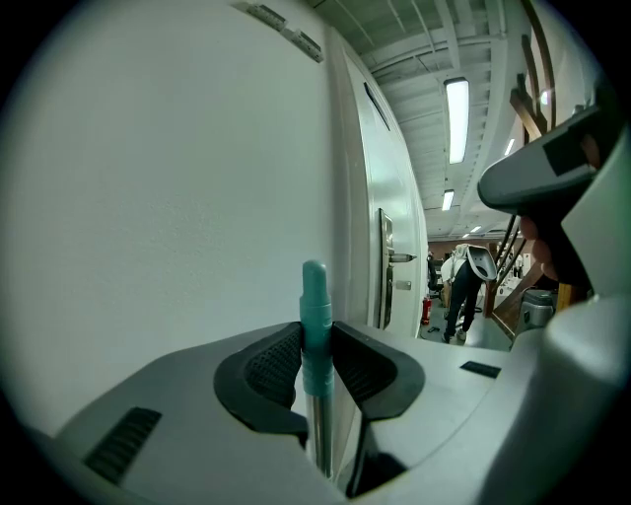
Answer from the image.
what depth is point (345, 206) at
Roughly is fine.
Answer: 0.22 metres.
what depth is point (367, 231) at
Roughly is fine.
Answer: 0.21 metres.
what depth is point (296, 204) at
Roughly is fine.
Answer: 0.15 metres.
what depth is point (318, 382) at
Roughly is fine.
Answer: 0.09 metres.
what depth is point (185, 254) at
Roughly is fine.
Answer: 0.08 metres.
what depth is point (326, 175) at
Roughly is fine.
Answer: 0.19 metres.
